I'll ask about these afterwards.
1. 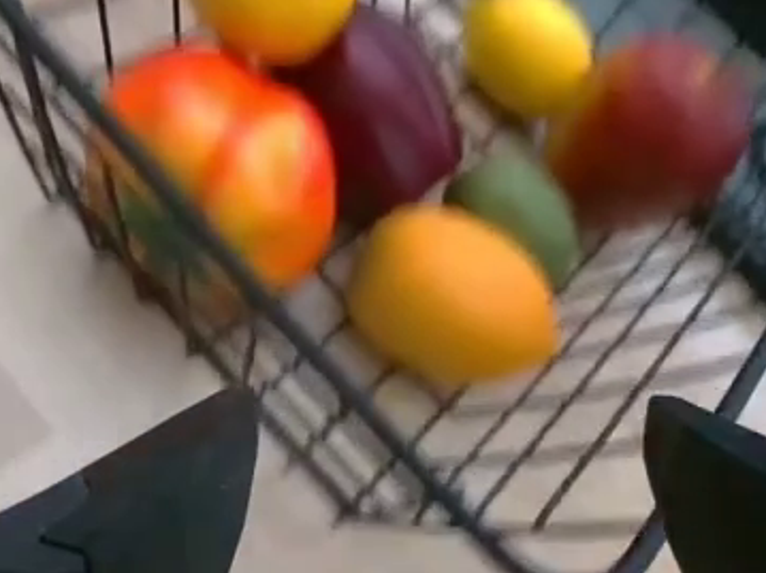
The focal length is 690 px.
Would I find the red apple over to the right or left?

Right

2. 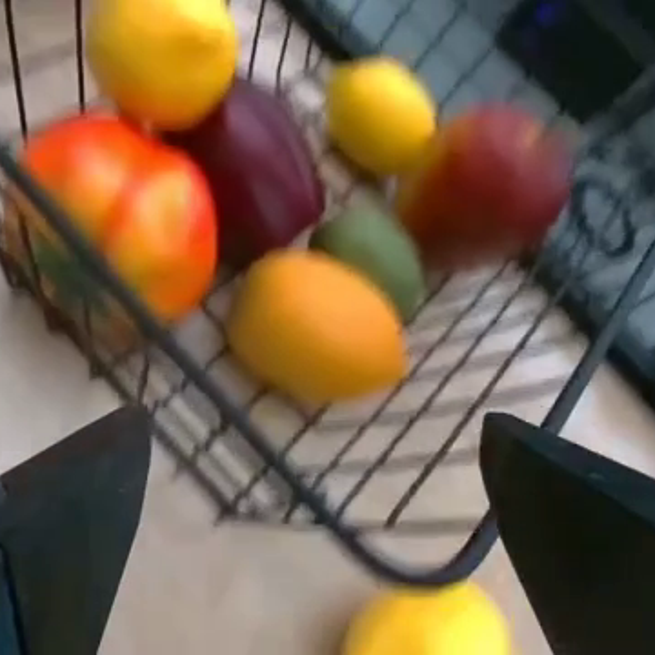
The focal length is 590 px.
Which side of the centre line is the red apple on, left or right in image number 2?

Right

